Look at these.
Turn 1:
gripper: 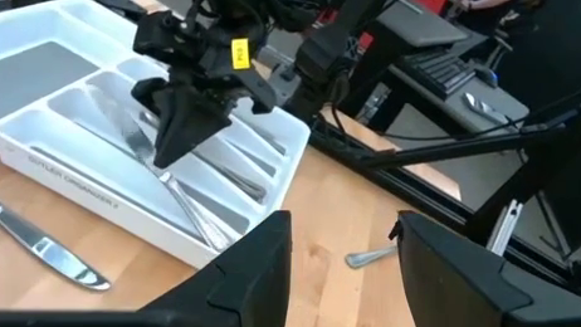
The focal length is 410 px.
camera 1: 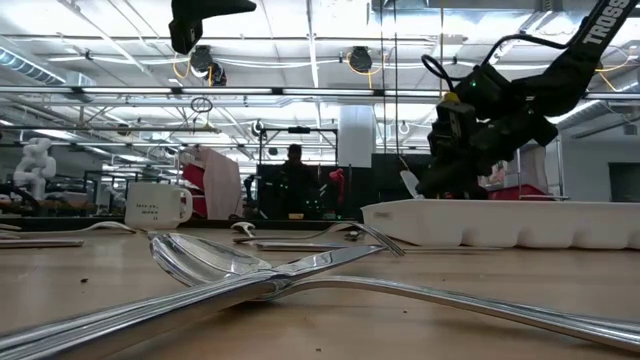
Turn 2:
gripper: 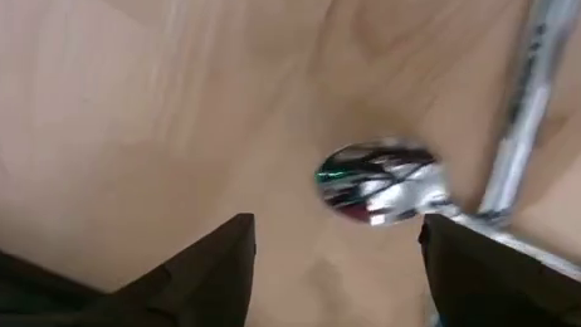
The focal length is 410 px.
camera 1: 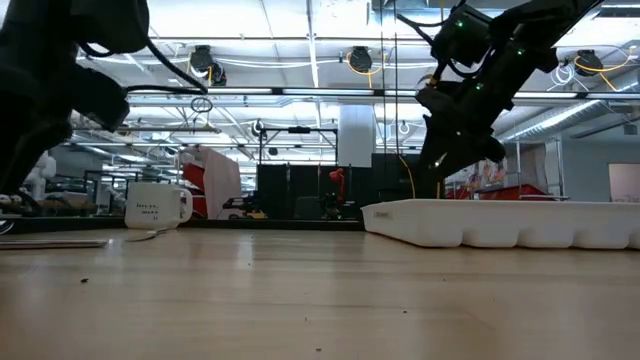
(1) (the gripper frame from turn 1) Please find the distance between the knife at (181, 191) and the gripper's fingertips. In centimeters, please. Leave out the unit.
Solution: 34.1
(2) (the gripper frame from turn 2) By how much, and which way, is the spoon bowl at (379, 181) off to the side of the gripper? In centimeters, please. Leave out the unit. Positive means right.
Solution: 1.6
